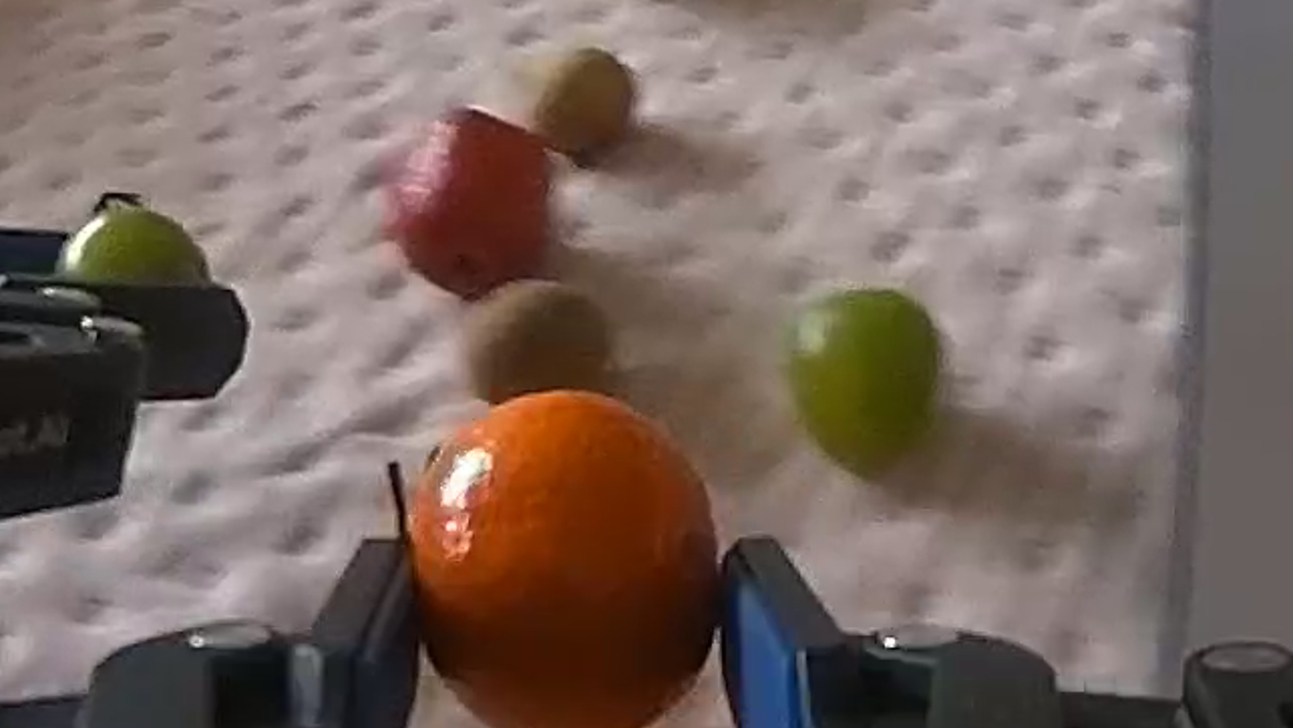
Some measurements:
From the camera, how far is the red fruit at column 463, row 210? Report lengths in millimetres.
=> 285 mm
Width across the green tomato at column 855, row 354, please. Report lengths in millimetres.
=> 25 mm
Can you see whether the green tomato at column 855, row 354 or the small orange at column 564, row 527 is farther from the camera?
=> the green tomato
